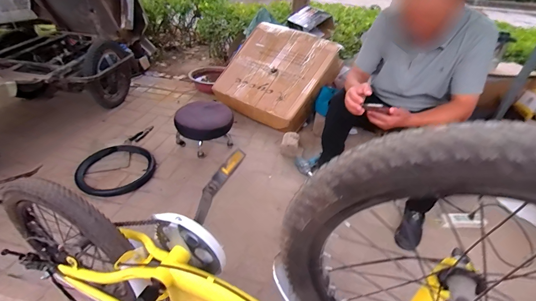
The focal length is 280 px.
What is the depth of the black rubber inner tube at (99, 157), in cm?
145.9
